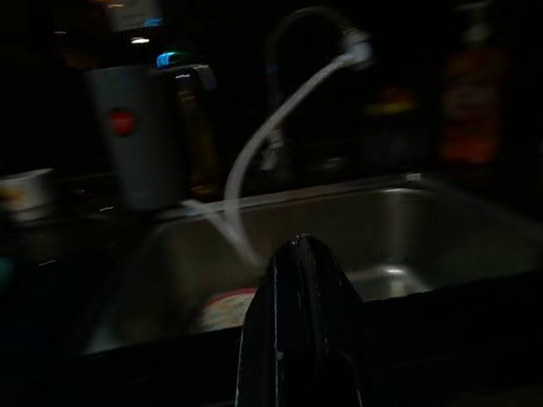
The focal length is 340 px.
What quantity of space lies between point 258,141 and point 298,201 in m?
0.148

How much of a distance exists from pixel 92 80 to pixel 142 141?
0.122 meters

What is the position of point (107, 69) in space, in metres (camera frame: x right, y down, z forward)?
(-0.254, -0.202, 0.540)

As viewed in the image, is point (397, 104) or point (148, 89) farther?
point (397, 104)

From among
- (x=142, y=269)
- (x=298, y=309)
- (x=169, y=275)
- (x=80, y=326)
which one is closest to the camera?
(x=298, y=309)

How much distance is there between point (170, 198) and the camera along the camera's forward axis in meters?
0.615

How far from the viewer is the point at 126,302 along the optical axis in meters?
0.410

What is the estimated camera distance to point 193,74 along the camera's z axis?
1.982 feet

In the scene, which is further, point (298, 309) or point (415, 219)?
point (415, 219)

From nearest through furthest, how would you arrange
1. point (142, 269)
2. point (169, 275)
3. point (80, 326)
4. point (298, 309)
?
point (298, 309) → point (80, 326) → point (142, 269) → point (169, 275)

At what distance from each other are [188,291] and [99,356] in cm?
36.1

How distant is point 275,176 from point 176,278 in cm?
26.3

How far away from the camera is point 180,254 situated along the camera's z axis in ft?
1.981

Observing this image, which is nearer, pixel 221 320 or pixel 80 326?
pixel 80 326

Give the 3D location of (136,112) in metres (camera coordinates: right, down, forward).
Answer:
(-0.215, -0.139, 0.556)

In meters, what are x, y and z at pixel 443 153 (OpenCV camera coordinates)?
(0.343, -0.089, 0.674)

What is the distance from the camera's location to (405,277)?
2.030 feet

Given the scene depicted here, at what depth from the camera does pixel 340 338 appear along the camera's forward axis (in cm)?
6.7

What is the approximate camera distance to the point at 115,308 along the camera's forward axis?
14.93 inches

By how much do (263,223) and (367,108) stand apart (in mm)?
313

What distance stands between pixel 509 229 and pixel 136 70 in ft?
1.913

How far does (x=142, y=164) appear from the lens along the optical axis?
1.908ft

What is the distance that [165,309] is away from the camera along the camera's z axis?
53.0 centimetres
